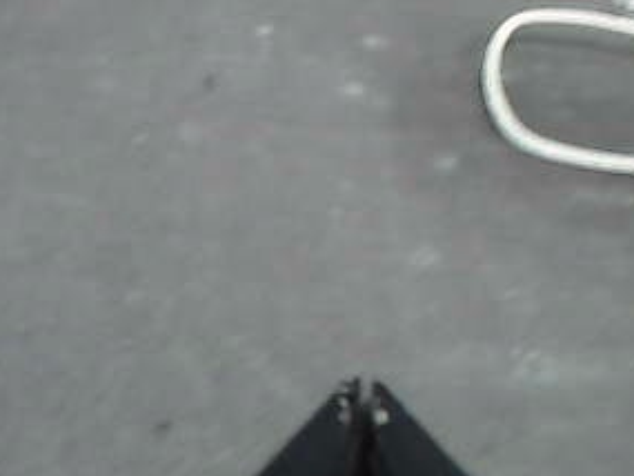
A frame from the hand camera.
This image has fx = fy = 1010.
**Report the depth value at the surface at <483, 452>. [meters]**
Roughly 0.319 meters from the viewpoint.

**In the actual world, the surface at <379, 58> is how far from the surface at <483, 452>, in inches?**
The distance is about 12.0 inches.

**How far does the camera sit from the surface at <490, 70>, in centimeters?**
54.6 centimeters, roughly.

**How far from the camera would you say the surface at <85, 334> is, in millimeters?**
340 millimeters.

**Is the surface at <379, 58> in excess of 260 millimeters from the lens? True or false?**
true

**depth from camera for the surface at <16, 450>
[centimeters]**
Approximately 29.6 centimeters.

